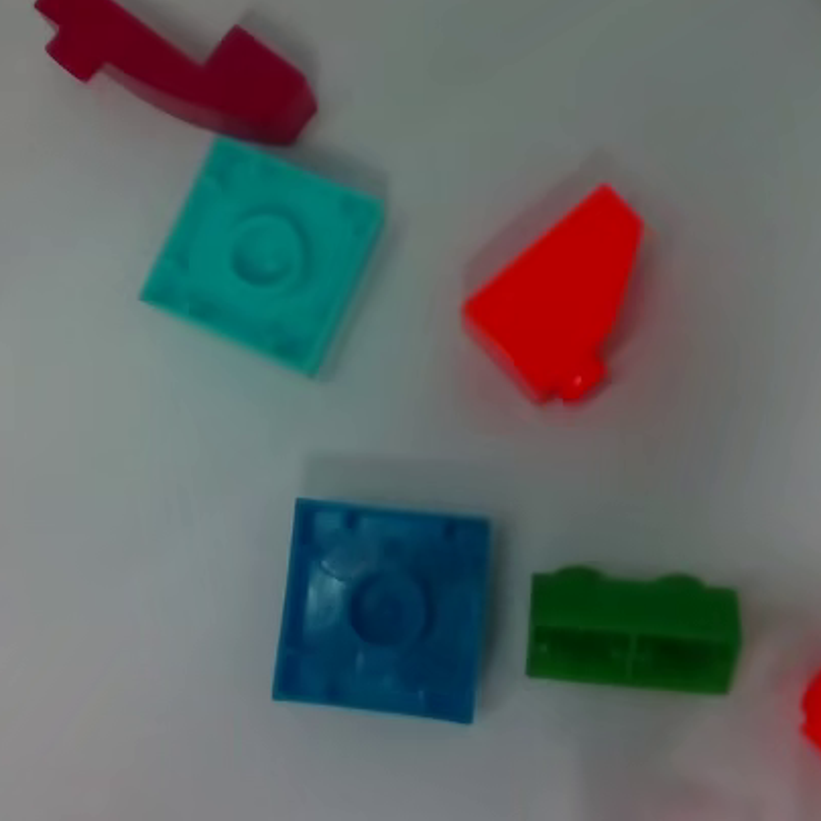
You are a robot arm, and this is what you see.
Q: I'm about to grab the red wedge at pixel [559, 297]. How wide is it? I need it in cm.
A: 2.0 cm.
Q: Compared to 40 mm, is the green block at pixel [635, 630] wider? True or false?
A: False.
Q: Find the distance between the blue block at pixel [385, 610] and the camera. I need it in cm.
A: 19.4 cm.
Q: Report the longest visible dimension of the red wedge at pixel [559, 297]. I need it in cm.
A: 3.1 cm.
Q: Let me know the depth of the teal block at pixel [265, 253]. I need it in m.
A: 0.207 m.
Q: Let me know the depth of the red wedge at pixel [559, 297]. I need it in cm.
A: 19.7 cm.
